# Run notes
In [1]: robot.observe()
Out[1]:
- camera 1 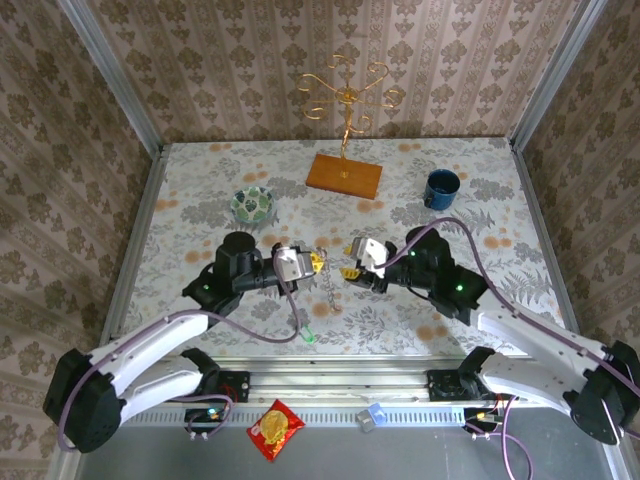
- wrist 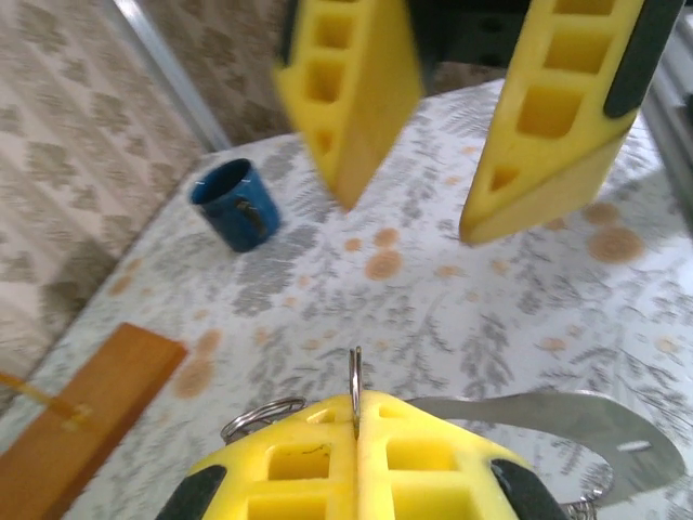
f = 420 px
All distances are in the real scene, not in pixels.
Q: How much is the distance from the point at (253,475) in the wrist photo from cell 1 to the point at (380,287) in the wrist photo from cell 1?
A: 34.9 cm
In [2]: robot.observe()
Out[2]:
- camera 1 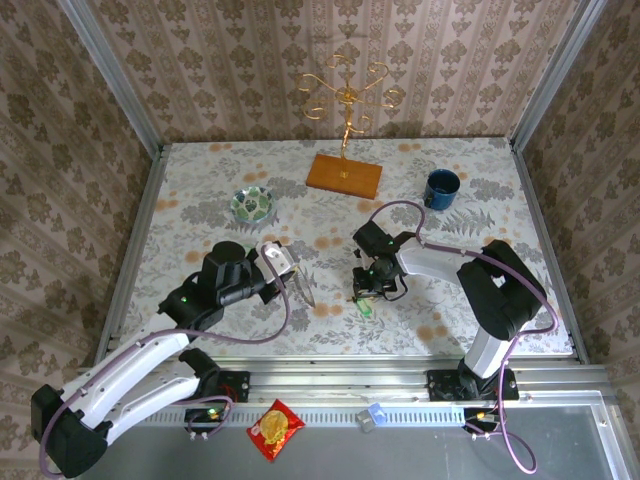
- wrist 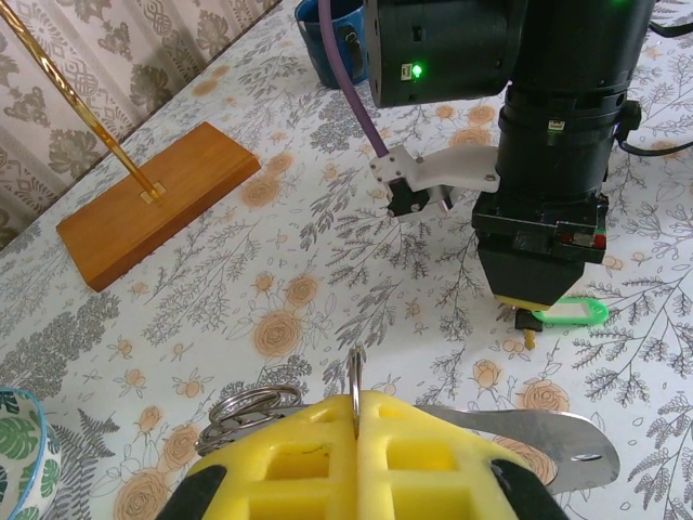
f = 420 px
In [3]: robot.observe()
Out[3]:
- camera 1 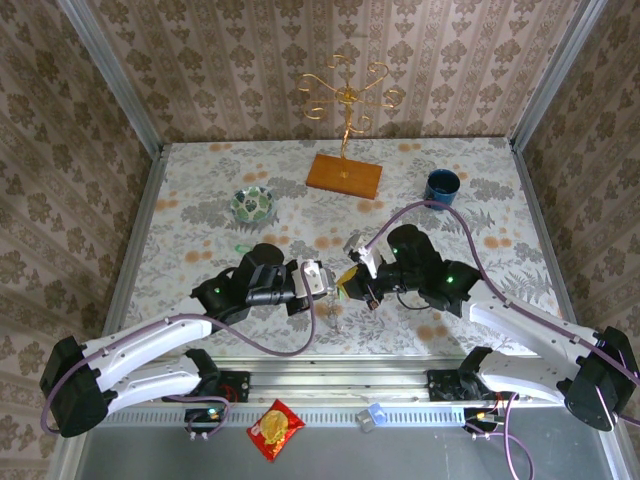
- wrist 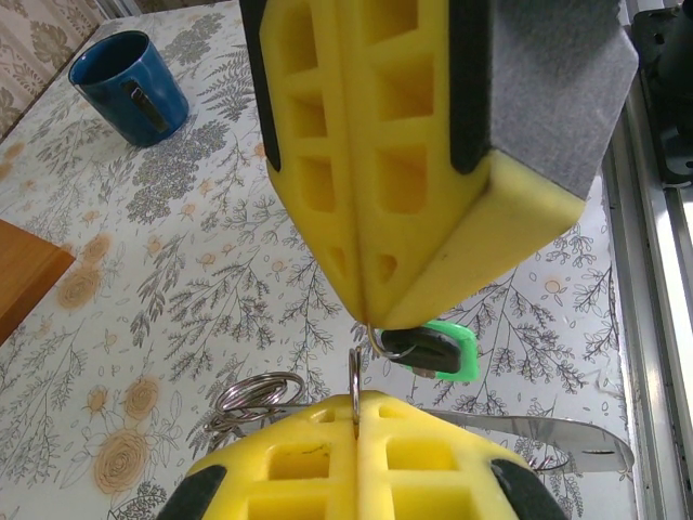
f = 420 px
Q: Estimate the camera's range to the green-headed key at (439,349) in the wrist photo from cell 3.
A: 8.3 cm
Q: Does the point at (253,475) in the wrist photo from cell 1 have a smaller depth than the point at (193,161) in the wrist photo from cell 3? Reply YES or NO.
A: YES
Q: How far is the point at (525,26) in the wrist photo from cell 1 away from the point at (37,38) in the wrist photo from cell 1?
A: 74.6 cm
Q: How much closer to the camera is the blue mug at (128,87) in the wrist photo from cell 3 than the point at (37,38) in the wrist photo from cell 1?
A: 19.0 cm
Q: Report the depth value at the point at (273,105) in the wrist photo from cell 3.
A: 7.9 cm
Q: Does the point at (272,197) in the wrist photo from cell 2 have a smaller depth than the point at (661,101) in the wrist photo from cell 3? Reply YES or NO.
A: NO
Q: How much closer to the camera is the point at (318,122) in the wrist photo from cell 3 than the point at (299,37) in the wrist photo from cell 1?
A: 2.7 cm
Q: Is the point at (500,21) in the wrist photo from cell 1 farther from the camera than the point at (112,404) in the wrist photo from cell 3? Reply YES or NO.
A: NO
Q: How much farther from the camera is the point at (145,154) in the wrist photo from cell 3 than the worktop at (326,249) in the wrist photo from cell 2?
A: 8.7 cm
